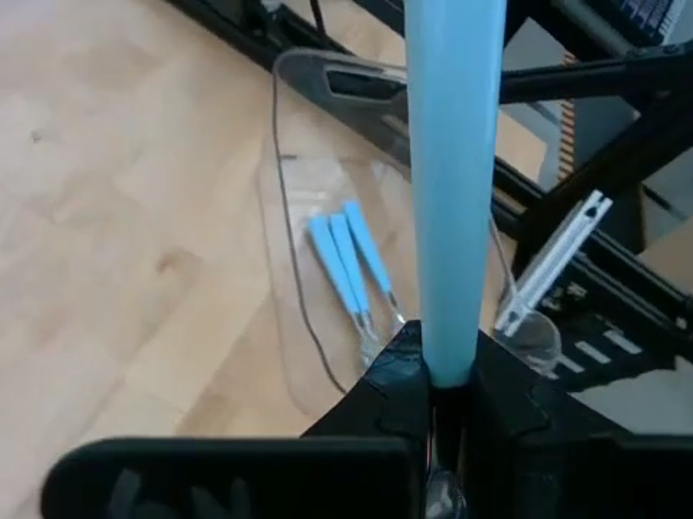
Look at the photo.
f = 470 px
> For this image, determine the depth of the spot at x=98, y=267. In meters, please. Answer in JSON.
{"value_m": 0.329}
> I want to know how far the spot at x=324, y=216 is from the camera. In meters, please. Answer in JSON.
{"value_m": 0.415}
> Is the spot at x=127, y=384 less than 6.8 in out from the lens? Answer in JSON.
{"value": false}
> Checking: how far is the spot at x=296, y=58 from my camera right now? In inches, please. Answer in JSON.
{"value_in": 13.3}
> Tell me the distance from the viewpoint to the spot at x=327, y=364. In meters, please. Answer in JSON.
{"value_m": 0.355}
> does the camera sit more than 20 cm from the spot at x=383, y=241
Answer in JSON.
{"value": true}
